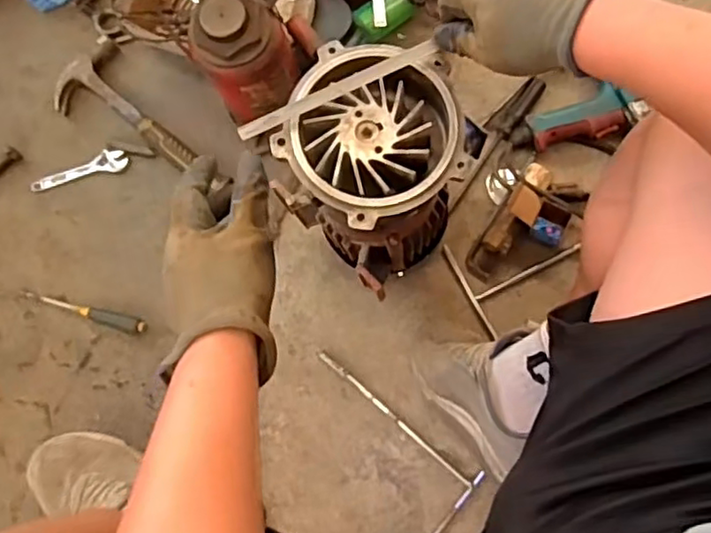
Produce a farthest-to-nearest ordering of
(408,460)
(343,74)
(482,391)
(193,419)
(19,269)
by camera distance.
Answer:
(19,269), (408,460), (482,391), (343,74), (193,419)

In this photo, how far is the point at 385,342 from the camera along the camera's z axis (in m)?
0.98

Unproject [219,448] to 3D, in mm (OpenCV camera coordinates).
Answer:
(-83, 113, 434)

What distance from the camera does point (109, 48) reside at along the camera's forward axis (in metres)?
1.06

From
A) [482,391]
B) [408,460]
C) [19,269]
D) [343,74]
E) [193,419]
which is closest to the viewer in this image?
[193,419]

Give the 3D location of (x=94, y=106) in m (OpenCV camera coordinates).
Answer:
(-0.412, -0.259, 1.071)

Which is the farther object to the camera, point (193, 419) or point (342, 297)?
point (342, 297)

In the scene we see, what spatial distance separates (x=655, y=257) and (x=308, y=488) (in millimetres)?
628

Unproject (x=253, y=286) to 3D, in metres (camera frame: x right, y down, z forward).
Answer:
(-0.073, 0.013, 0.494)

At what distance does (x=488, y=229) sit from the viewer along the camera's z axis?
0.97 meters

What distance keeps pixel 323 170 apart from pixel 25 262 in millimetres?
661

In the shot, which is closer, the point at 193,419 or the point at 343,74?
the point at 193,419

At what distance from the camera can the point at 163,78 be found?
106.8 centimetres

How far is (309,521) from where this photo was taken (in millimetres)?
959

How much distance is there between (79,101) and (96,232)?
21.5 cm

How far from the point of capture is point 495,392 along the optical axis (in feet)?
2.57

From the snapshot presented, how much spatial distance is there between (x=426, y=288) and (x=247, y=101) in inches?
14.54

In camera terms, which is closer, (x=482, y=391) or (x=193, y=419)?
(x=193, y=419)

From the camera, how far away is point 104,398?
1021 mm

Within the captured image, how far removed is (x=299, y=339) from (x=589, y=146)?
21.28 inches

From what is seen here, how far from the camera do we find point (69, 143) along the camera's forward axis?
3.513 ft

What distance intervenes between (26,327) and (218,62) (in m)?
0.51

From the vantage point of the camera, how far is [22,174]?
107.4 cm
